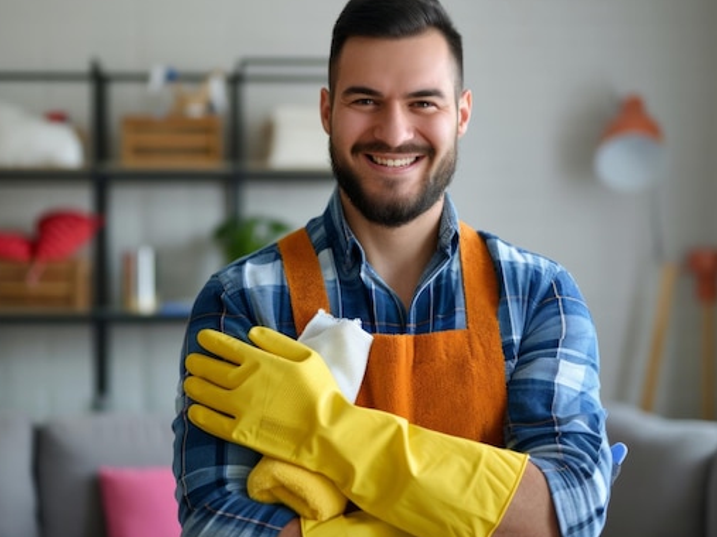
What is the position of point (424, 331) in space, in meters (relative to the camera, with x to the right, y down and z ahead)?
(0.08, 0.08, 1.28)

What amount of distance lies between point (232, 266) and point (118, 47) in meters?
3.09

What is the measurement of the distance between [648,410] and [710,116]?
4.15ft

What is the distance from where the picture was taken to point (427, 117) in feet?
4.11

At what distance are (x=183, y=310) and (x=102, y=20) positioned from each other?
1230 mm

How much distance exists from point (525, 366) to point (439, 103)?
0.33 meters

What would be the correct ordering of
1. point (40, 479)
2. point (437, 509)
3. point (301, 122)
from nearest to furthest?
point (437, 509) → point (40, 479) → point (301, 122)

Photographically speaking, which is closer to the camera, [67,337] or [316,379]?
[316,379]

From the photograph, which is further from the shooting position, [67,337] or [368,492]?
[67,337]

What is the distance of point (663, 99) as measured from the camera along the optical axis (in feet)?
14.4

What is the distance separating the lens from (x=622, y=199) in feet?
14.3

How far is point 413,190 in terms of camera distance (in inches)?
49.7

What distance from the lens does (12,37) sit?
411cm

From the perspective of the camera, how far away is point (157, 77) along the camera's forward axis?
3.86 m

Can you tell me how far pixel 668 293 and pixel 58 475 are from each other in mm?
2518

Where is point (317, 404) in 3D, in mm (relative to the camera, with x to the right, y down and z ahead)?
(-44, 148, 1126)

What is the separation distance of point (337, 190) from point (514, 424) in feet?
1.20

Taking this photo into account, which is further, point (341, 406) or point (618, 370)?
point (618, 370)

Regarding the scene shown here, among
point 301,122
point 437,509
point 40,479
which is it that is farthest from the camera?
point 301,122

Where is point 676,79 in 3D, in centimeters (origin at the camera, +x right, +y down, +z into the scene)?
(134, -79, 437)

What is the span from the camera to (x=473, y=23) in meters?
4.30

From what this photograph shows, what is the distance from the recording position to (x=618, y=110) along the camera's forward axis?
4.33 meters

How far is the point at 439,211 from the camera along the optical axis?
52.4 inches
